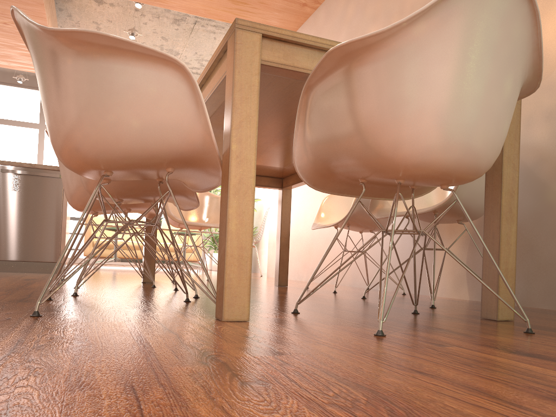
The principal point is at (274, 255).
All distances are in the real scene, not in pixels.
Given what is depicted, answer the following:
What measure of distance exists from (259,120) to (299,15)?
3.54 meters

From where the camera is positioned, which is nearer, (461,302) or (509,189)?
(509,189)

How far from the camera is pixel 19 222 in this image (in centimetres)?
389

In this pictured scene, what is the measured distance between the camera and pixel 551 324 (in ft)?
5.11

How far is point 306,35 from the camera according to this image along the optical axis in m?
1.35

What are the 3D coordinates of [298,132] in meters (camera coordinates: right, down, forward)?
(0.07, -0.38, 1.49)

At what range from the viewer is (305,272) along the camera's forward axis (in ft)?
16.0

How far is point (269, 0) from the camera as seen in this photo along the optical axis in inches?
188

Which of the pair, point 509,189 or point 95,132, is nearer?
point 95,132

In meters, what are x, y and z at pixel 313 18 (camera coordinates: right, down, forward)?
(0.40, -2.46, 5.00)

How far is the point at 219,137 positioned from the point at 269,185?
1.07 m

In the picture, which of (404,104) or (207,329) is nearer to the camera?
(207,329)

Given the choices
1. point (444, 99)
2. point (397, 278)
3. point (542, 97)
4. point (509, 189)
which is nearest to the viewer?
point (444, 99)

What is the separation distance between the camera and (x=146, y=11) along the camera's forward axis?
20.6ft

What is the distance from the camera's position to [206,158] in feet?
4.58

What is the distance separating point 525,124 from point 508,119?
4.49ft

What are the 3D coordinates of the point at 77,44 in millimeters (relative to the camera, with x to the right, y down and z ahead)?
(-505, -542, 1232)

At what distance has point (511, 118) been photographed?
4.35ft

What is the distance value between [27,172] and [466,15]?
3.70 meters

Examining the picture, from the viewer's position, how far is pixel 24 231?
3907 millimetres

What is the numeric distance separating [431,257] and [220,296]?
84.3 inches

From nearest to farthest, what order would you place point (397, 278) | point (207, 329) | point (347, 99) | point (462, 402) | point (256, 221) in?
point (462, 402) < point (207, 329) < point (347, 99) < point (397, 278) < point (256, 221)

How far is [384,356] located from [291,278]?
433 centimetres
